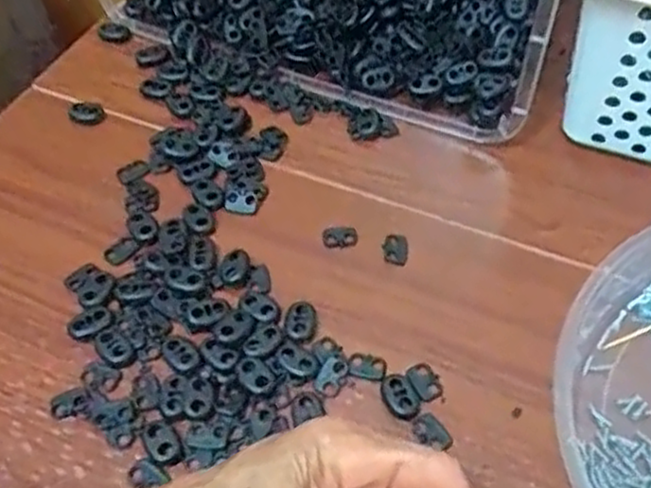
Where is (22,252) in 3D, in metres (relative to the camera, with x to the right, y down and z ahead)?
(-0.163, 0.005, 0.410)

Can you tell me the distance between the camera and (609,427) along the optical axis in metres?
0.34

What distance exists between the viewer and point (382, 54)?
487 millimetres

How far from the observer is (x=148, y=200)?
0.43 meters

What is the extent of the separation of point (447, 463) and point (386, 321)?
0.392ft

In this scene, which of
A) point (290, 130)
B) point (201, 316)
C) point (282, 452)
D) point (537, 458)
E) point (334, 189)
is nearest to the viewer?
point (282, 452)

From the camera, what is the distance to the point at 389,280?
400mm

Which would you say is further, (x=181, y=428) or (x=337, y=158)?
(x=337, y=158)

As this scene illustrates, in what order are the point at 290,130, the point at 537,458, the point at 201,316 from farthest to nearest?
1. the point at 290,130
2. the point at 201,316
3. the point at 537,458

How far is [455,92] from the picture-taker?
47.3 cm

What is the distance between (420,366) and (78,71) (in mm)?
321

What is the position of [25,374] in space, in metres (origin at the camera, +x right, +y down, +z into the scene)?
(-0.144, 0.063, 0.365)

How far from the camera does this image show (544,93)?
0.48 meters

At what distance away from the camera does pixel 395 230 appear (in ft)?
1.36

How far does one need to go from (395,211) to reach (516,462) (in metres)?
0.15

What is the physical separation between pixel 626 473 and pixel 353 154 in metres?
0.23

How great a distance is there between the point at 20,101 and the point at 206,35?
0.430 feet

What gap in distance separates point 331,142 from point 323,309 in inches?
5.01

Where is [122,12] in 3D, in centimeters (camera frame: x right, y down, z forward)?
(-14.6, -16.6, 54.4)

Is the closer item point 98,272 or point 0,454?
point 0,454

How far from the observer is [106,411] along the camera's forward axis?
1.143 ft

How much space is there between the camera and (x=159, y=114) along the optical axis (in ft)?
1.61

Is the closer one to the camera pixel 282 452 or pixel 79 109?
pixel 282 452
